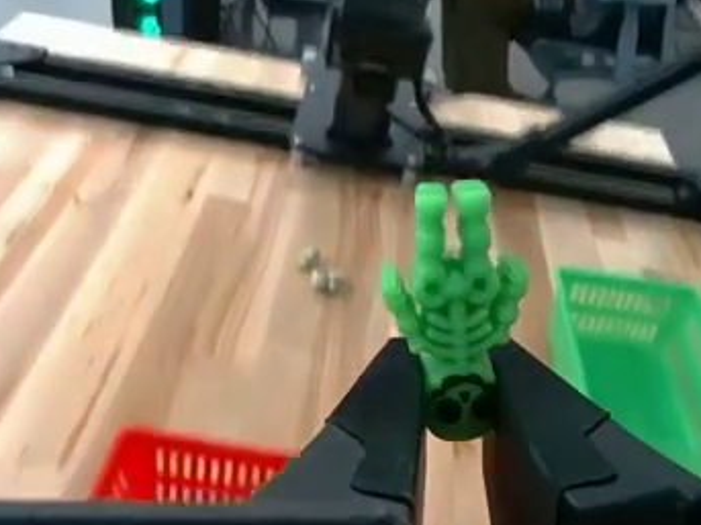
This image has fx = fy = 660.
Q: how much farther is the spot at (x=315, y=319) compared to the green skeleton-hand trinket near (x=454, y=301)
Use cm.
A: 38.8 cm
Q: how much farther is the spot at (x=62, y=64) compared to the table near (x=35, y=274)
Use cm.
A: 18.5 cm
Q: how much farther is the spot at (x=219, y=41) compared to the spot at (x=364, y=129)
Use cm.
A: 156.5 cm
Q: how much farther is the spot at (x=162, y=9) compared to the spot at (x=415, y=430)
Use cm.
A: 167.1 cm
